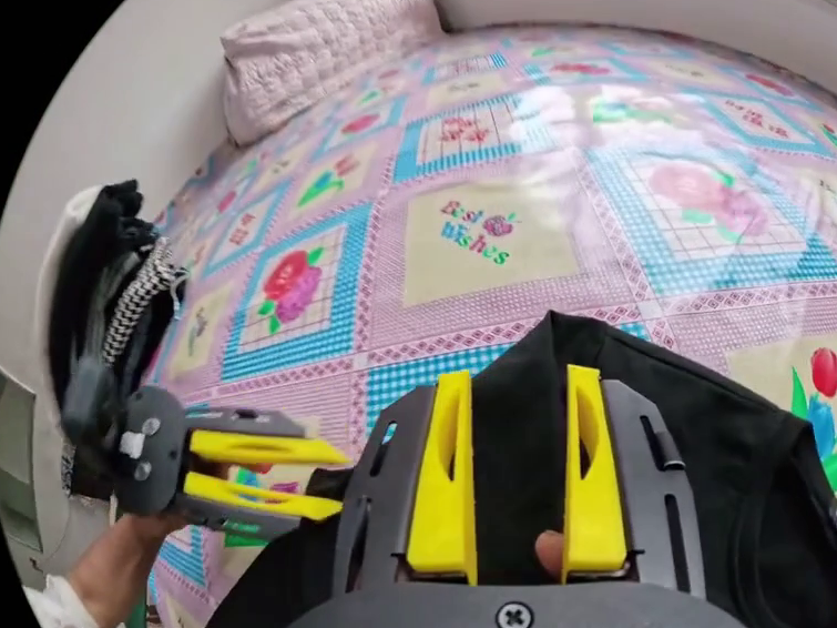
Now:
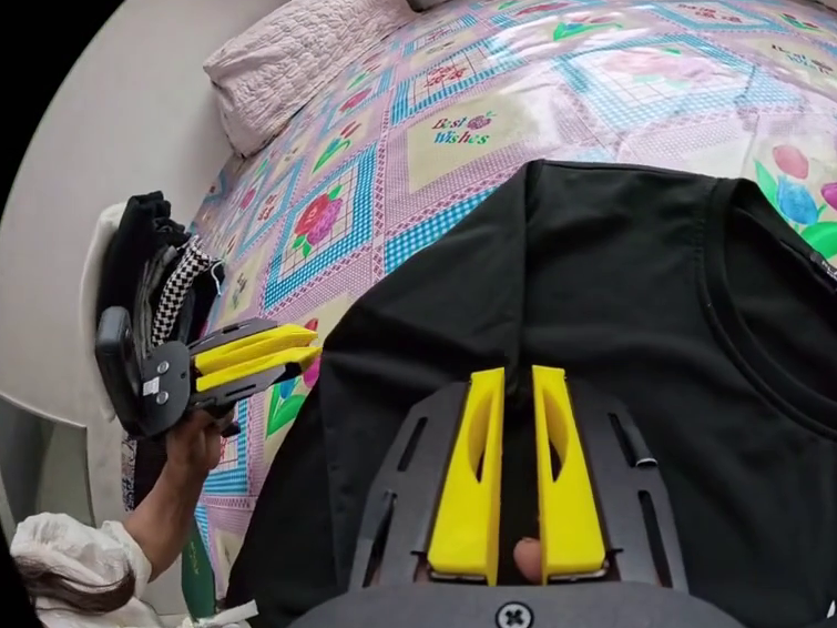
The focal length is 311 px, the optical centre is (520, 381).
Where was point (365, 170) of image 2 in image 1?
[354, 239]
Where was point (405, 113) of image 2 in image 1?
[410, 171]
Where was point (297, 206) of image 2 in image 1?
[271, 250]
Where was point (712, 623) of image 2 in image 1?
on the gripper
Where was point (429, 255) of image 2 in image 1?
hidden
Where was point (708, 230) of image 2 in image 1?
[736, 486]
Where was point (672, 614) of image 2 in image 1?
on the gripper
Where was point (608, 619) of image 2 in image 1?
on the gripper
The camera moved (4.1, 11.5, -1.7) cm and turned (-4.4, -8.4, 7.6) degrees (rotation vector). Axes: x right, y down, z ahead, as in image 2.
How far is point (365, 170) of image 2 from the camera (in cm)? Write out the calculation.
Match in image 1: (354, 239)
Lens distortion: too large to triangulate
Depth by eye: about 31.0 cm
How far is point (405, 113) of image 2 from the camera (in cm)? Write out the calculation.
Match in image 1: (410, 171)
Lens distortion: too large to triangulate
Depth by eye: about 33.0 cm
